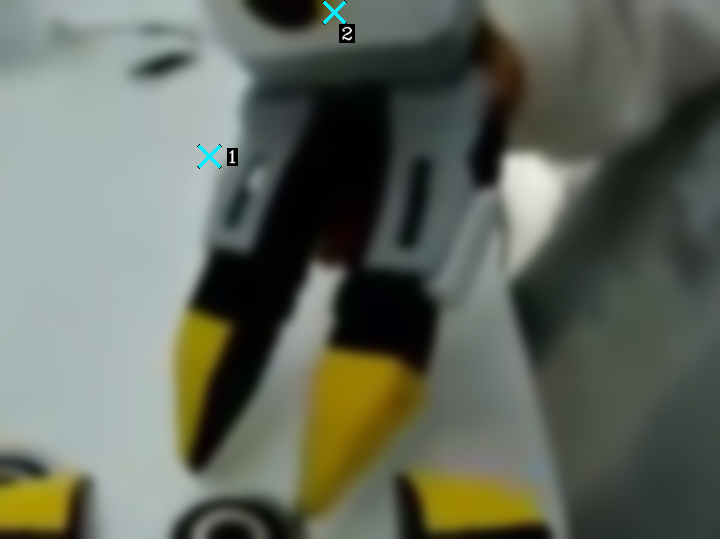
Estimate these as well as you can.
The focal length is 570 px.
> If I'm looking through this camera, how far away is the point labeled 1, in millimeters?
Around 394 millimeters.
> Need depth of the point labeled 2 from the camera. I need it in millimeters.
Around 138 millimeters.
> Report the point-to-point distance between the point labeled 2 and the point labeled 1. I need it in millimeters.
Around 277 millimeters.
